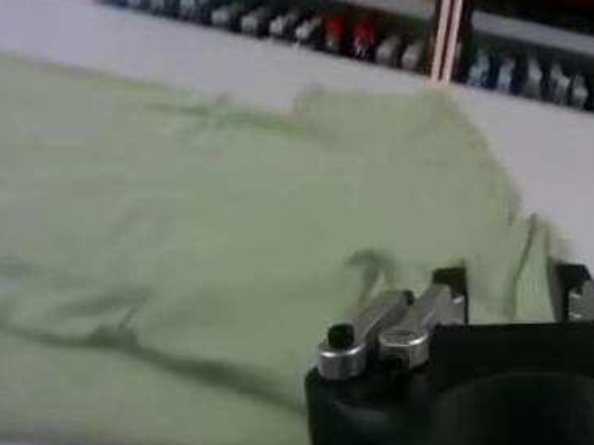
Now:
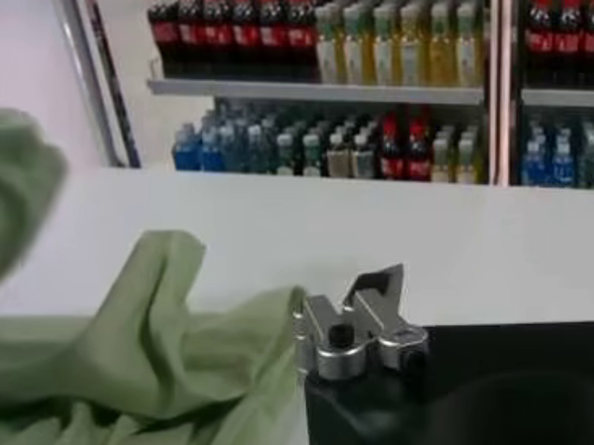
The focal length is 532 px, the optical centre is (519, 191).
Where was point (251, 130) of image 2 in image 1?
[184, 0]
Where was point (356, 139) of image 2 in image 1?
[298, 32]
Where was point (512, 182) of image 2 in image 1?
hidden
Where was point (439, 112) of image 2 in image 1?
[387, 22]
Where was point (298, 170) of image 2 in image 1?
hidden
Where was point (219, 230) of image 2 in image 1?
[156, 70]
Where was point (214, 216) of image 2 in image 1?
[151, 56]
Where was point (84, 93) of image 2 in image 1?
out of view
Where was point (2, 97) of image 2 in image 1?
out of view
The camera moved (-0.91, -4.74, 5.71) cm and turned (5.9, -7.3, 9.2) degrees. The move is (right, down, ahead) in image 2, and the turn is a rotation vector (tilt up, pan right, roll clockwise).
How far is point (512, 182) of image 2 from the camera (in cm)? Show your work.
Same point in image 1: hidden, so can't triangulate
Depth by eye ≈ 139.4 cm
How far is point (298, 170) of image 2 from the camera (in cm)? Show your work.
Same point in image 1: hidden, so can't triangulate
Depth by eye ≈ 147.5 cm
